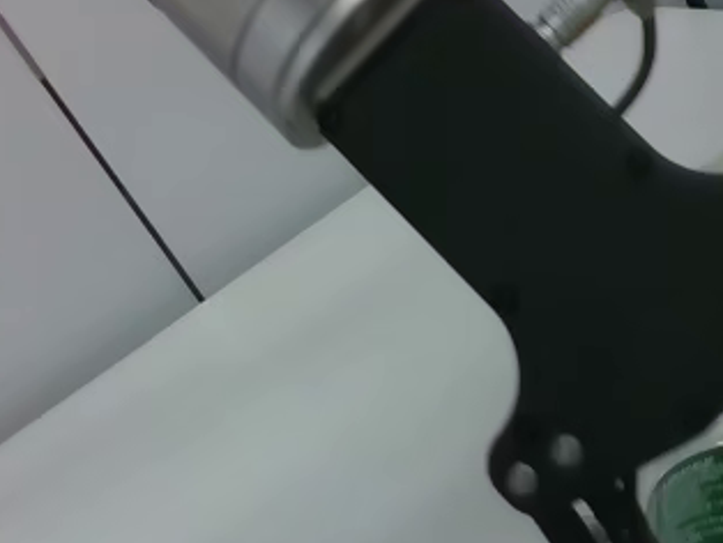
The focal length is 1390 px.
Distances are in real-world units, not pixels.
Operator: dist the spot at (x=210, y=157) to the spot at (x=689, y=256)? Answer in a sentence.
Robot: A straight line from the spot at (x=210, y=157) to the spot at (x=689, y=256) would be 27.1 inches long.
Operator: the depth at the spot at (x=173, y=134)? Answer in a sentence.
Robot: The distance between the lens and the spot at (x=173, y=134) is 35.4 inches.
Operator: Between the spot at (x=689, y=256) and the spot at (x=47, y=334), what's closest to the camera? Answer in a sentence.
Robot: From the camera's viewpoint, the closer of the spot at (x=689, y=256) and the spot at (x=47, y=334) is the spot at (x=689, y=256).
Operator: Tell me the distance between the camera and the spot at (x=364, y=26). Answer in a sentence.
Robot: From the lens, the spot at (x=364, y=26) is about 10.1 inches away.
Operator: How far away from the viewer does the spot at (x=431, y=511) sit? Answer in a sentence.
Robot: The camera is separated from the spot at (x=431, y=511) by 22.1 inches.
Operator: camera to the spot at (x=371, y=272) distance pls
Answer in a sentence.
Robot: Seen from the camera, the spot at (x=371, y=272) lies at a depth of 31.7 inches.
